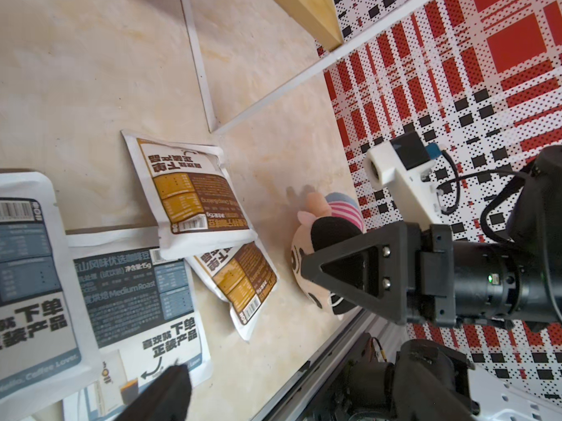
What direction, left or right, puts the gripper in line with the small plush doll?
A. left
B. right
B
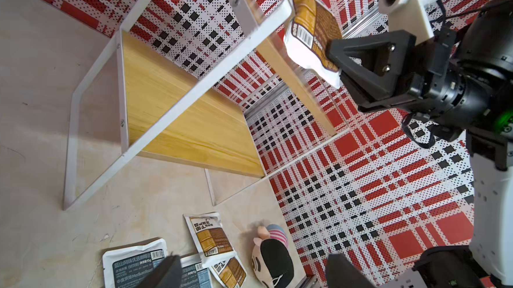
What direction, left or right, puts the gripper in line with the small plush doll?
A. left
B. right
B
